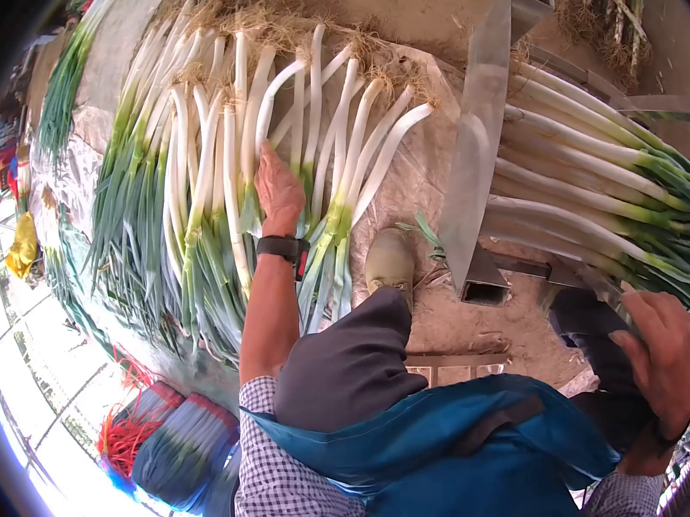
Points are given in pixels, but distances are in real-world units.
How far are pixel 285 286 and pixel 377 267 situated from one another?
25.4 centimetres

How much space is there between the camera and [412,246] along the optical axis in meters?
0.55

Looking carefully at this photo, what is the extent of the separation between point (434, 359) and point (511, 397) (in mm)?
409

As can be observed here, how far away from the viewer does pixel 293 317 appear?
1.118ft

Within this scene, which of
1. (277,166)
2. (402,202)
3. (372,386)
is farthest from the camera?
(402,202)

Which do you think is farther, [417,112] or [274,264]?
[417,112]

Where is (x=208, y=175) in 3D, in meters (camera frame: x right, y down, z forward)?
(-0.264, -0.155, 0.441)

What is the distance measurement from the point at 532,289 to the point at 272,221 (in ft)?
1.98

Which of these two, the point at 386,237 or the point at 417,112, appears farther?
the point at 386,237

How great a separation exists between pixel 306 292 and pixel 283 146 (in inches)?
12.62

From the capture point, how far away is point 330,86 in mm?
457

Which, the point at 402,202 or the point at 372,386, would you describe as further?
the point at 402,202

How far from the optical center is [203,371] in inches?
35.51

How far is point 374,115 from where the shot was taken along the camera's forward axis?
474 mm

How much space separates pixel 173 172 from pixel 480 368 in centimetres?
92.0

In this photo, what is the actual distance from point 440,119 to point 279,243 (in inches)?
15.36

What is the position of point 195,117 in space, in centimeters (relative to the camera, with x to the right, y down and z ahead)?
(-32.3, -29.1, 43.4)

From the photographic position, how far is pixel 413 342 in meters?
0.66

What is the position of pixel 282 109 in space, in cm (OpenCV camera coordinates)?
(-13.0, -29.2, 45.3)

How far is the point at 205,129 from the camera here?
40.9 centimetres

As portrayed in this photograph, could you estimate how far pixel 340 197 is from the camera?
19.13 inches

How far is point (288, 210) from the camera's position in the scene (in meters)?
0.39

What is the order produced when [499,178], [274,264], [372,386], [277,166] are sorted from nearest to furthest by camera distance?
[372,386], [499,178], [274,264], [277,166]
